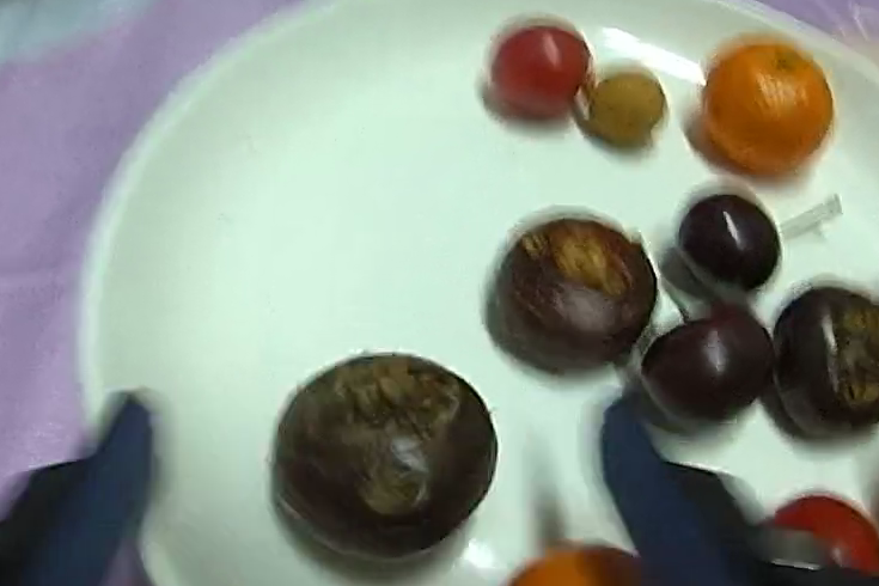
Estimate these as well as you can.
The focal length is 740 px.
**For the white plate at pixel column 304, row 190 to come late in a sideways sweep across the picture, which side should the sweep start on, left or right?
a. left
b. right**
b

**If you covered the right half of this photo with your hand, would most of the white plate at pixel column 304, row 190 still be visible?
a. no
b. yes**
b

